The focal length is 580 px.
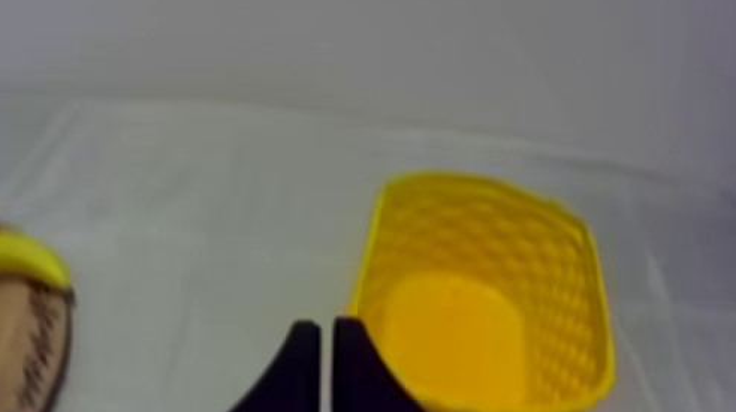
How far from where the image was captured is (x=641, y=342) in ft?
1.614

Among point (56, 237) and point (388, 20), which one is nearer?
point (56, 237)

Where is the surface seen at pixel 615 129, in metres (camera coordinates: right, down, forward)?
(0.317, -0.097, 0.693)

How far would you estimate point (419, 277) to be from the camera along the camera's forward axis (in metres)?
0.511

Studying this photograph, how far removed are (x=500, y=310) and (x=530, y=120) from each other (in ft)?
0.934

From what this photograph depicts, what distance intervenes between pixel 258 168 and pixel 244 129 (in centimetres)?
7.1

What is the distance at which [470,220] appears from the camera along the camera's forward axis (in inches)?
19.39

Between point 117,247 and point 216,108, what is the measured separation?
241mm

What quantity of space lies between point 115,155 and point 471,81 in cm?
40.6

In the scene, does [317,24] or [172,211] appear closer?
[172,211]

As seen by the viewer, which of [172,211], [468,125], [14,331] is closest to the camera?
[14,331]

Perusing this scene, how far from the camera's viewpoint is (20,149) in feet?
1.816

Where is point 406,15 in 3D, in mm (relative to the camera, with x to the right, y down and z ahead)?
(42, -207, 610)

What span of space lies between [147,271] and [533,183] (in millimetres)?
428

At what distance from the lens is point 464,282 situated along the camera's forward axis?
0.517m

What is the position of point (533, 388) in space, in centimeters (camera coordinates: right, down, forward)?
(13.1, 14.4, 43.1)

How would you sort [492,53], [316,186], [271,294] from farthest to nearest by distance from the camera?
1. [492,53]
2. [316,186]
3. [271,294]

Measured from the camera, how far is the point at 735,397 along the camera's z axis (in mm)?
451

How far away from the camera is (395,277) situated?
0.499m

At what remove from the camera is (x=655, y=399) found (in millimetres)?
444

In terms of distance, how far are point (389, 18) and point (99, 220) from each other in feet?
1.206

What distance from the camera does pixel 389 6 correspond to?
1.982ft

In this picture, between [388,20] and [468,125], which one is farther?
[468,125]
